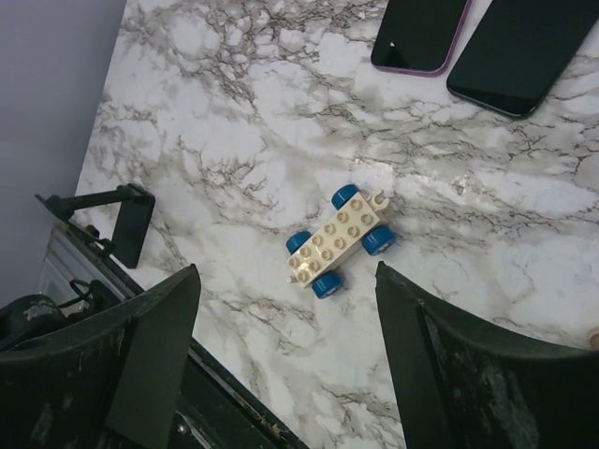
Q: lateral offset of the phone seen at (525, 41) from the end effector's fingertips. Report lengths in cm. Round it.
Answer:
right: 17 cm
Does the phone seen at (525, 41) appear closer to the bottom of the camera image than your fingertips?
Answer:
no
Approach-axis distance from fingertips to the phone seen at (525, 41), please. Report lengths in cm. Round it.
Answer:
19 cm
